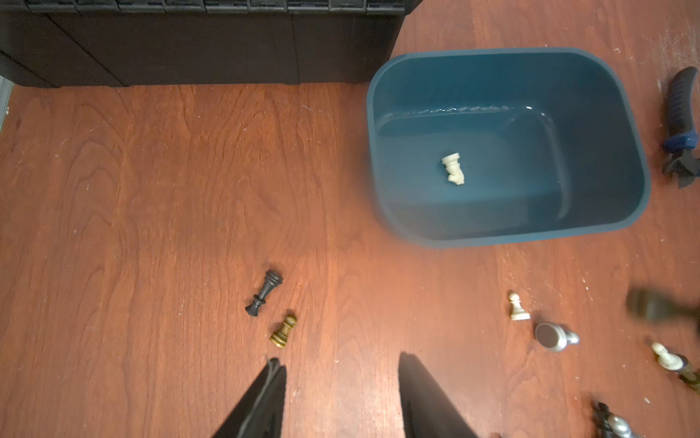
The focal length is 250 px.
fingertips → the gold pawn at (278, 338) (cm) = 15.2
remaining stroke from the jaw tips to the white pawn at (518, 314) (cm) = 12.3
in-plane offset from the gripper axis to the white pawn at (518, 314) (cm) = 17.9 to the right, 10.6 down
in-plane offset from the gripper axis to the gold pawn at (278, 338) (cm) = 6.2 to the left, 10.3 down
